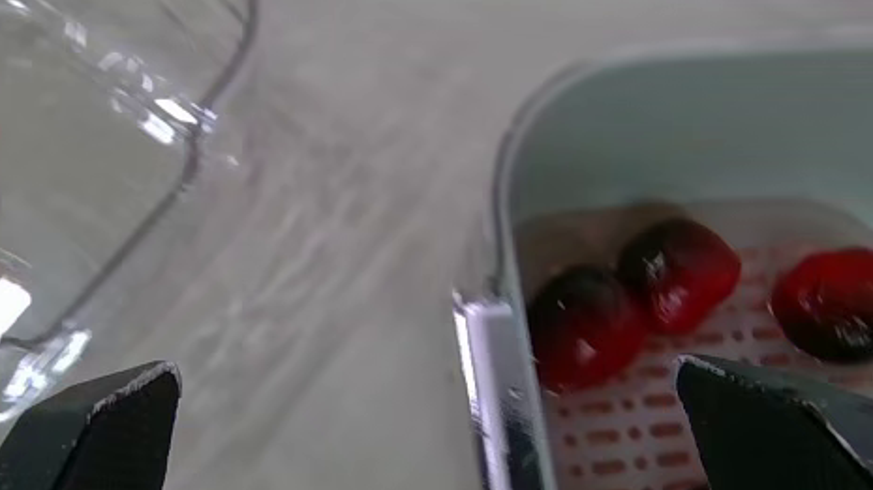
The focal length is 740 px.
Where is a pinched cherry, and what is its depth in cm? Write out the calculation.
Location: (840, 305)
Opposite edges: (816, 255), (868, 359)
Apparent span = sqrt((868 - 816)^2 + (359 - 255)^2) = 116 px
Real span: about 3.0 cm
Distance from the camera = focal length * real span / apparent span = 740 * 3.0 / 116 = 19.1 cm
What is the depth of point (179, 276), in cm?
21.3
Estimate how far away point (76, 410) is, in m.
0.07
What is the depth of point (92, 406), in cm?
7.5
